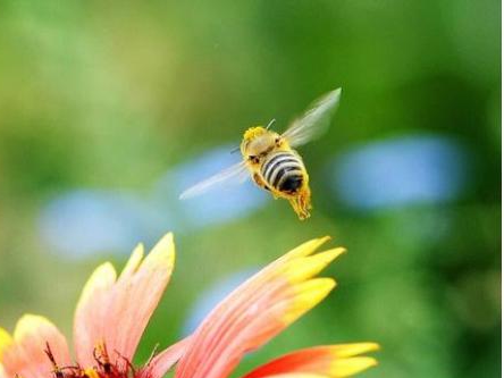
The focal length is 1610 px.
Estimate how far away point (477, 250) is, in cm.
27.6
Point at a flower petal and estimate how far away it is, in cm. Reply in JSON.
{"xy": [251, 319], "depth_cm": 17.6}
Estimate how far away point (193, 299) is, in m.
0.300
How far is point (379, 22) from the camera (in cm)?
30.1
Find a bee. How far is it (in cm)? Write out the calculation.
Location: (277, 158)
Opposite edges: (182, 199), (339, 97)
Apparent size = sqrt((339 - 182)^2 + (199 - 97)^2) = 187 px
True size: about 2.4 cm
Distance from the camera = focal length * true size / apparent size = 1610 * 2.4 / 187 = 20.7 cm
